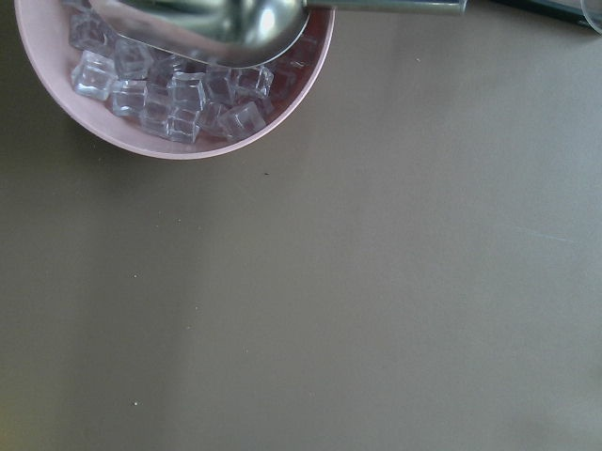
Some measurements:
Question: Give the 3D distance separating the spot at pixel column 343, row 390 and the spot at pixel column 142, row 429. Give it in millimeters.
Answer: Around 186 millimetres.

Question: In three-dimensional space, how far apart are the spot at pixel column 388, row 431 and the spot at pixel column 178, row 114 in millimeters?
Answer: Around 333 millimetres, point to point.

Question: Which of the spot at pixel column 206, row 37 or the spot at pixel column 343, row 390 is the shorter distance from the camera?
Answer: The spot at pixel column 206, row 37 is the nearer one.

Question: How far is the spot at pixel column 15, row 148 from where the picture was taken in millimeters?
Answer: About 368 millimetres.

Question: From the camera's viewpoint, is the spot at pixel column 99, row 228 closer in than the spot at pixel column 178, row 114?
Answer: No.

